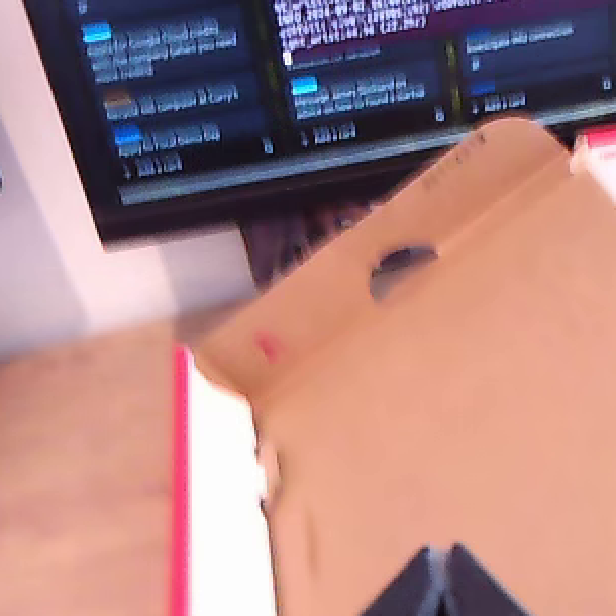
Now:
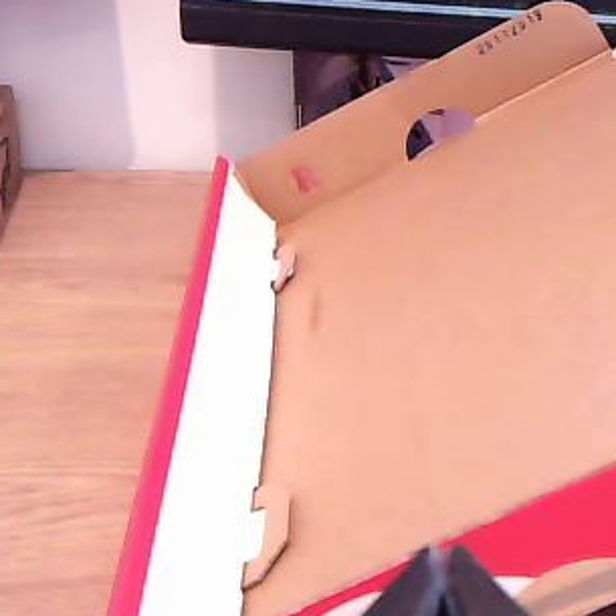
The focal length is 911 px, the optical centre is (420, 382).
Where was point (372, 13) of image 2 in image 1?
[301, 177]
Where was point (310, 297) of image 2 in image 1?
[303, 524]
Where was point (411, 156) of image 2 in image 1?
[378, 299]
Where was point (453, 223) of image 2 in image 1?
[437, 421]
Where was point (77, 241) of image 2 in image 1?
[48, 462]
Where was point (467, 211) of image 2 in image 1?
[450, 404]
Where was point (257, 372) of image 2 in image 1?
out of view
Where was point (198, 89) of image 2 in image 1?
hidden
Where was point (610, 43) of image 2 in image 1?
[565, 144]
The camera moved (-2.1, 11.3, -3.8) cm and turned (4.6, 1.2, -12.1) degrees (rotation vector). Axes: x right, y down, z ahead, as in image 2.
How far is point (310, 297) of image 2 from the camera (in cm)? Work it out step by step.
Same point in image 1: (303, 524)
Lens distortion: small
Without the rotation = (303, 524) rotated by (-4.6, -1.2, 12.1) degrees = (246, 570)
Disparity in y = 570 - 297 = 273 px
Pixels from centre = 570 - 382 = 188 px
Depth = (focal length × move down - pixels from centre × move ahead) / disparity = (911 × 11.3 - 188 × (-3.8)) / 273 = (10294.3 - (-714.4)) / 273 = 11008.7 / 273 = 40.3 cm
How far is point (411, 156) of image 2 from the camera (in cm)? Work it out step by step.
Same point in image 1: (378, 299)
Lens distortion: small
Without the rotation = (378, 299) rotated by (-4.6, -1.2, 12.1) degrees = (370, 363)
Disparity in y = 363 - 156 = 207 px
Pixels from centre = 363 - 382 = -19 px
Depth = (focal length × move down - pixels from centre × move ahead) / disparity = (911 × 11.3 - (-19) × (-3.8)) / 207 = (10294.3 - 72.2) / 207 = 10222.1 / 207 = 49.4 cm
